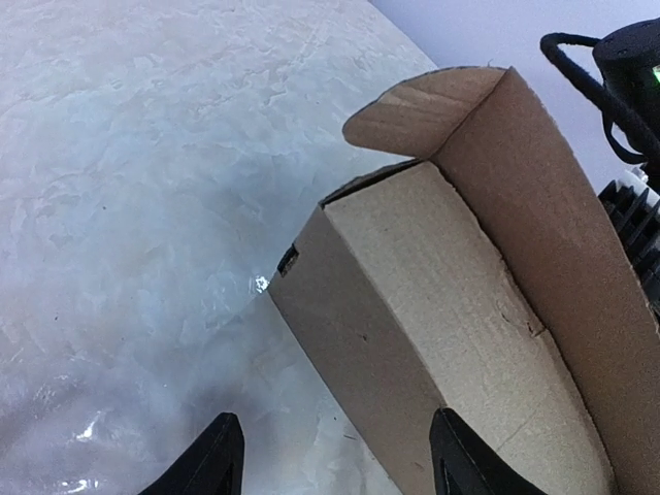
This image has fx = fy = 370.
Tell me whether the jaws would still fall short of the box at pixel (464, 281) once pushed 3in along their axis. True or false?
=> false
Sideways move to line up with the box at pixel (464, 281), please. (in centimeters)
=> right: 4.9cm
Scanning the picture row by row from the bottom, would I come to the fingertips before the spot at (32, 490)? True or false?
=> false
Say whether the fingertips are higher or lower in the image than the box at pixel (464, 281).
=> lower
